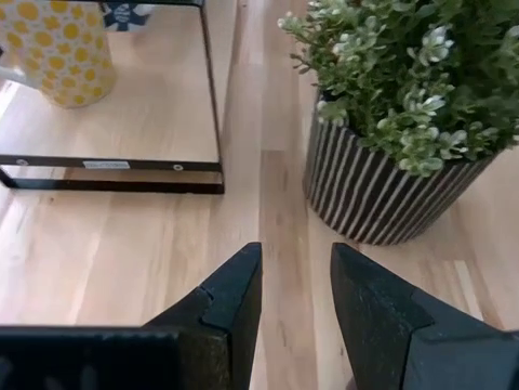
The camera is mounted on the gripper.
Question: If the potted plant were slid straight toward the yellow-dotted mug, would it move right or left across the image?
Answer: left

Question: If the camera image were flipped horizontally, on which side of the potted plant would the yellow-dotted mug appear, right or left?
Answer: right

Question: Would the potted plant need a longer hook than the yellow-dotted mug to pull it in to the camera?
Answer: no

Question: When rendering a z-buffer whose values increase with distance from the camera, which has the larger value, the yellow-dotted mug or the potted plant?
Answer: the yellow-dotted mug

